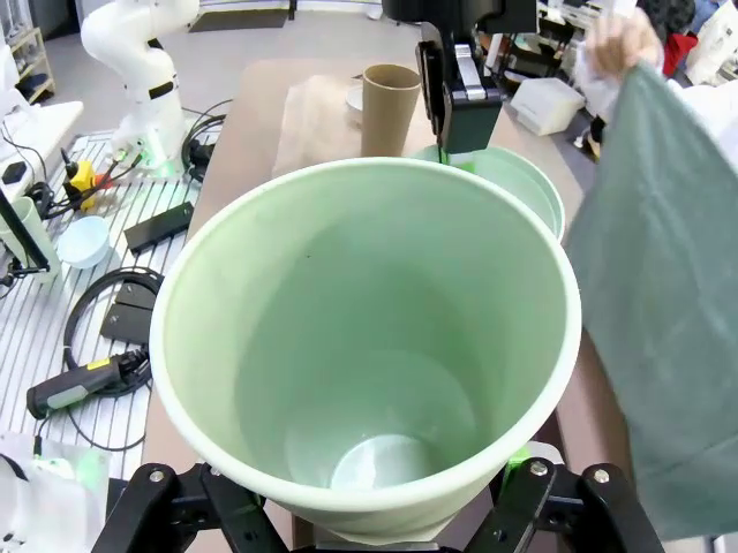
Is pixel column 181, row 31 nearer to the camera than pixel column 111, row 324, or the other way round? Answer in a sentence.
The closer one is pixel column 111, row 324.

distance from camera to pixel column 525, row 482? Tell me briefly.
0.089 m, roughly.

Work out how far pixel column 596, row 404 is from pixel column 13, row 252. Tell me briefly.
Looks like 0.963 m.

Estimate, in the real 3D scene, the distance from pixel column 181, row 31 to pixel column 525, row 482. Answer in a sentence.
They're about 4.261 m apart.

How much distance separates the camera from pixel column 13, row 252? Tell me briefly.
Close to 0.557 m.

What's the extra depth of pixel column 424, row 129 beyond pixel column 459, row 326? Tell me briefly.
by 0.589 m

What's the distance to pixel column 596, row 404 from the camera position? Tell me briefly.
0.457 m.

